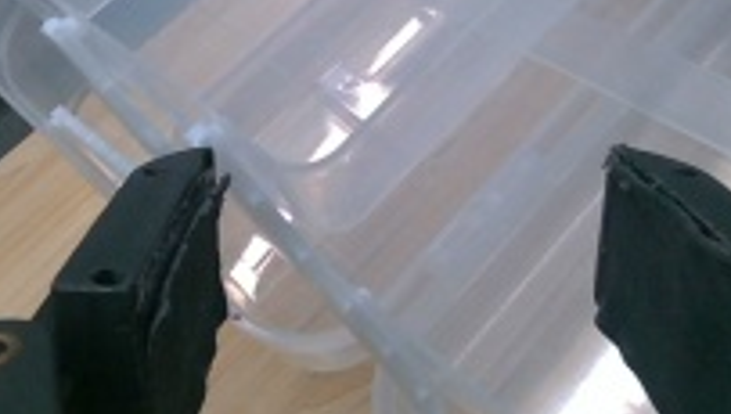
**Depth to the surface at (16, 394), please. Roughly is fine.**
~6 centimeters

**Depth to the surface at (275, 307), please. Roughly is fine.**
~35 centimeters

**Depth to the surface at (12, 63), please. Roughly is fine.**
~26 centimeters

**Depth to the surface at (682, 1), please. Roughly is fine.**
~39 centimeters

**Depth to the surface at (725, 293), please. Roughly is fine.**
~8 centimeters

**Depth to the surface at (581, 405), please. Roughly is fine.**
~30 centimeters

